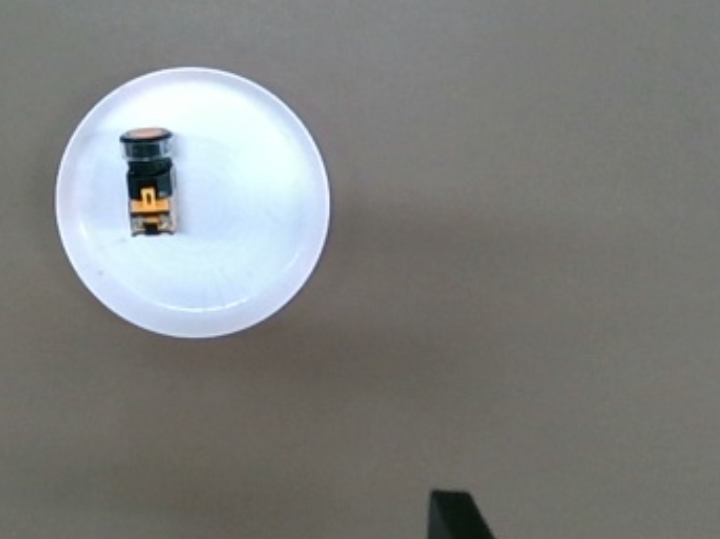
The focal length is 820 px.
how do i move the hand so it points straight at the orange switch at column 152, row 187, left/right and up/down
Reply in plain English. To point right at the orange switch at column 152, row 187, I need to shift 4.9 cm to the left and 3.5 cm up.
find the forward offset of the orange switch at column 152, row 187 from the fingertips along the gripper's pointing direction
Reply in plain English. The forward distance from the fingertips along the gripper's pointing direction to the orange switch at column 152, row 187 is 37.0 cm.
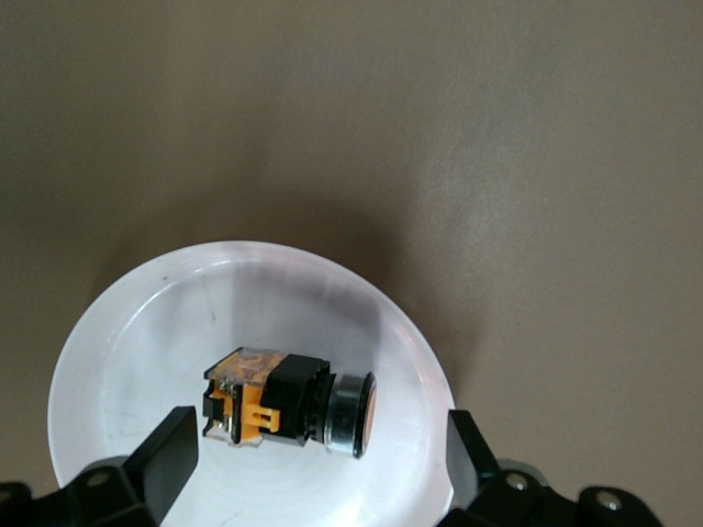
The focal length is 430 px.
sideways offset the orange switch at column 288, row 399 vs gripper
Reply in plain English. The lateral move that lines the hand up with the orange switch at column 288, row 399 is 1.5 cm to the left.
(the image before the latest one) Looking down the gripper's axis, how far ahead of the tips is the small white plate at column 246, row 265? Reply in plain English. The forward distance from the fingertips along the gripper's pointing direction to the small white plate at column 246, row 265 is 40.6 cm.
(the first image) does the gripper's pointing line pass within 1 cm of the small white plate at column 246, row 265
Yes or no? No
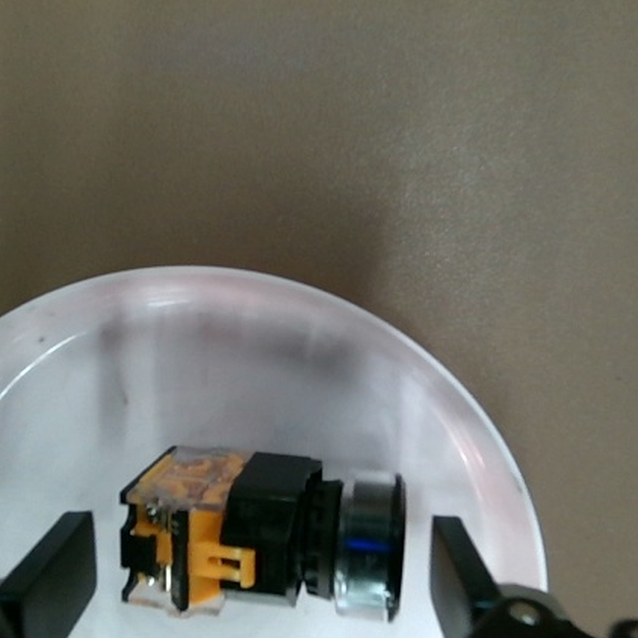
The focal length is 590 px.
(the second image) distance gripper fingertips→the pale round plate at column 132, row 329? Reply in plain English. Measured from the fingertips, the pale round plate at column 132, row 329 is 10.5 cm away.
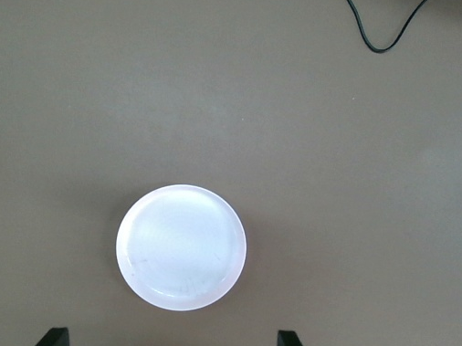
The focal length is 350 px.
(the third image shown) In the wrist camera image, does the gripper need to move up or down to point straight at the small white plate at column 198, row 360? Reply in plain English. Seen from the hand camera, aiming at the small white plate at column 198, row 360 calls for a shift up.
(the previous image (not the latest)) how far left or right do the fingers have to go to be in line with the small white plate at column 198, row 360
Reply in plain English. Centering the tool tip on the small white plate at column 198, row 360 calls for a sideways translation of 1.9 cm to the left.
